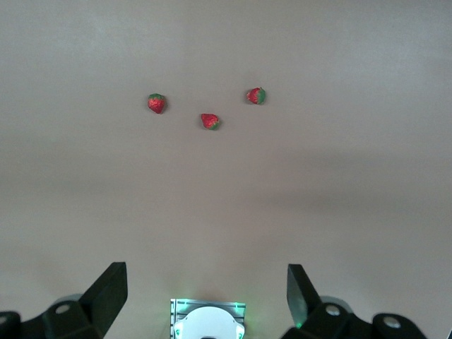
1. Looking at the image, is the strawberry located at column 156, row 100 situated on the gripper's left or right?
From what I can see, left.
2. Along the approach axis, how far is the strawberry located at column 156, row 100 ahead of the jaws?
0.384m or so.
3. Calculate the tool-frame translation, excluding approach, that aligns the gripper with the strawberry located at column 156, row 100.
It's 0.123m left and 0.152m up in the gripper's frame.
